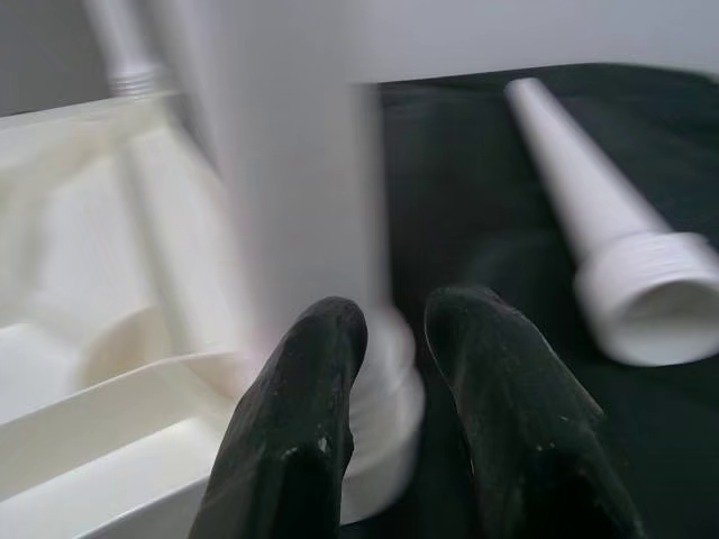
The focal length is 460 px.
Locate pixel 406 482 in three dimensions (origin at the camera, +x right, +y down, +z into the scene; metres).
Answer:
(0.016, 0.071, 0.146)

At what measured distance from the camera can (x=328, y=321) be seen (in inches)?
3.23

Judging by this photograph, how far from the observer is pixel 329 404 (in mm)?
63

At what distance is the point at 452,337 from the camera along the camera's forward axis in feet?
0.274

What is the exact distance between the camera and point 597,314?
192 mm

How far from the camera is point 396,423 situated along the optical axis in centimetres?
12.3

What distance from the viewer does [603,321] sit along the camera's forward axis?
18.4cm

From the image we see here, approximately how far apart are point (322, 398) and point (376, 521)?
9.6 centimetres

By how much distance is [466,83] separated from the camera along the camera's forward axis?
51.9cm

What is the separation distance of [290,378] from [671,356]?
0.538ft

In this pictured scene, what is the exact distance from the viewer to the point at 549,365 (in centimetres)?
6.5

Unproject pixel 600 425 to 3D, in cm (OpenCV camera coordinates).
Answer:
(3.2, 2.1, 5.9)

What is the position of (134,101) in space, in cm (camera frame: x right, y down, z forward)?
(-22.0, -15.9, 44.5)

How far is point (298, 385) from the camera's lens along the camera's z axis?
66 millimetres

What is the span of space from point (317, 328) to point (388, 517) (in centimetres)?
9.1

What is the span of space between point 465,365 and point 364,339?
23 millimetres
